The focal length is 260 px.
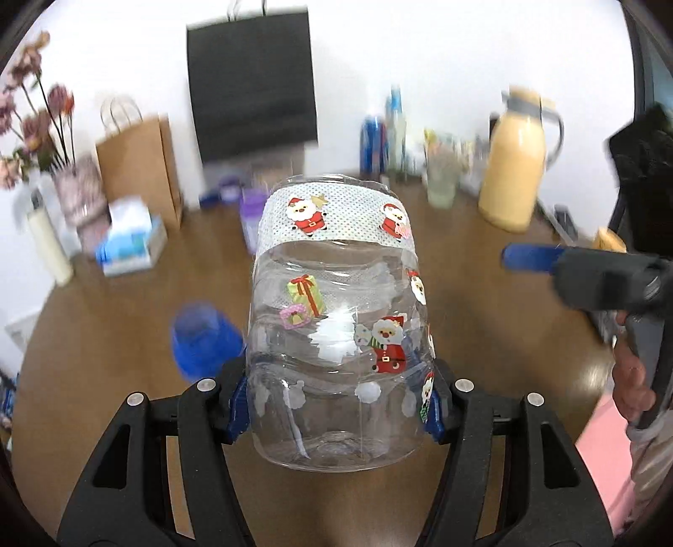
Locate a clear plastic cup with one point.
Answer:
(337, 320)

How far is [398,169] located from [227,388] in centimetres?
75.2

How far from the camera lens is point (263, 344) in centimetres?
8.5

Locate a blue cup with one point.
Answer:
(202, 337)

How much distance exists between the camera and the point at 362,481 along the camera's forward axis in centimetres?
15.8

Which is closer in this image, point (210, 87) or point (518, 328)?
point (518, 328)

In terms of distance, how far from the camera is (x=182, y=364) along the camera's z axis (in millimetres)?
157

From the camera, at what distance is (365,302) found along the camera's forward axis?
0.090 meters

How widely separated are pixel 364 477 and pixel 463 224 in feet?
1.569

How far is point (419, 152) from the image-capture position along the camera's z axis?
28.32 inches

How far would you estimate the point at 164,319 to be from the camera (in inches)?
11.62

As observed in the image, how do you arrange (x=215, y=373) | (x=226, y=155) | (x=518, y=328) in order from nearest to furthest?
(x=215, y=373), (x=518, y=328), (x=226, y=155)

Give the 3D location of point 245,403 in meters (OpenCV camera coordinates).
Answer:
(-0.033, 0.050, 0.082)

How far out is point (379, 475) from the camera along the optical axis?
16.1 cm

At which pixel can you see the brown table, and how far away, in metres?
[126, 316], 0.296 metres

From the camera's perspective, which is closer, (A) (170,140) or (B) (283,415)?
(B) (283,415)

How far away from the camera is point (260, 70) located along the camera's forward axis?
0.373 meters

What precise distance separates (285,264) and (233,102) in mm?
468

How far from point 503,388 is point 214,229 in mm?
546

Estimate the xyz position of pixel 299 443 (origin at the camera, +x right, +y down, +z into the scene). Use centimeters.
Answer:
(-1.2, 6.1, 7.4)
